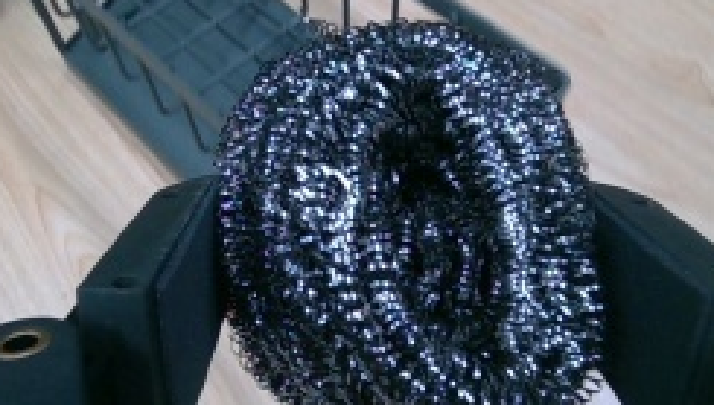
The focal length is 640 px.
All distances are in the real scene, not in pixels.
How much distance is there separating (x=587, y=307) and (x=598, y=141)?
252 millimetres

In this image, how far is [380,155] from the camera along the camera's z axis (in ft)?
0.278

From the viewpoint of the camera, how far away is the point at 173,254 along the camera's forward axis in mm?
75

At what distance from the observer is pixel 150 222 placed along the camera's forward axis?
83 mm

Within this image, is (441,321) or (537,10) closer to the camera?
(441,321)

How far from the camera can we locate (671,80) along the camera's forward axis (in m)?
0.331

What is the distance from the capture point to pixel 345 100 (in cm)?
8.6

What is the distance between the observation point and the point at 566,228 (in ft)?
0.272

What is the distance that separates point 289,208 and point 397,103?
0.067 feet

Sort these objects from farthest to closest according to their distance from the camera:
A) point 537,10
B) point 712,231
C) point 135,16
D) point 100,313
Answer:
1. point 537,10
2. point 135,16
3. point 712,231
4. point 100,313

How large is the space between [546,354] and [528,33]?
299mm

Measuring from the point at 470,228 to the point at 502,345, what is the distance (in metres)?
0.015

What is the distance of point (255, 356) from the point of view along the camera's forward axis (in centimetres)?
8.8

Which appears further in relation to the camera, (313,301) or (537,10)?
(537,10)

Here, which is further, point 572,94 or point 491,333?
point 572,94

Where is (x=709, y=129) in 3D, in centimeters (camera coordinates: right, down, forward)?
(17.5, -3.6, 31.6)

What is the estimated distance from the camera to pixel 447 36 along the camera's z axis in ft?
0.293

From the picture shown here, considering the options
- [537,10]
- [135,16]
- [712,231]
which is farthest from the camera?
[537,10]

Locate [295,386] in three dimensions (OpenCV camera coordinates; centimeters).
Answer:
(-0.8, 2.4, 8.3)

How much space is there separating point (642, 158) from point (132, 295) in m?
0.293

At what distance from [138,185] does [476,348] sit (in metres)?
0.255

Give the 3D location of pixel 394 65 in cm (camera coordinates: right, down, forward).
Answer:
(0.5, -1.9, 8.7)

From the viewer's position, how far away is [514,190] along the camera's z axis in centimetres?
8.2
